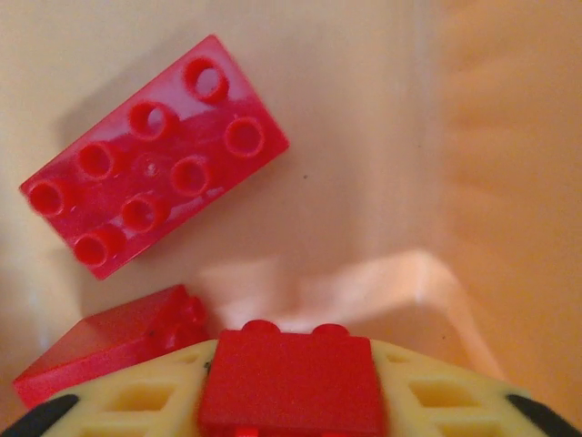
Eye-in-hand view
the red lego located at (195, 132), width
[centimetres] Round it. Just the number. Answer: 3
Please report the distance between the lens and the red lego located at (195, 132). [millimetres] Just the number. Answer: 86
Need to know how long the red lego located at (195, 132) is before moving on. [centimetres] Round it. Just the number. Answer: 6
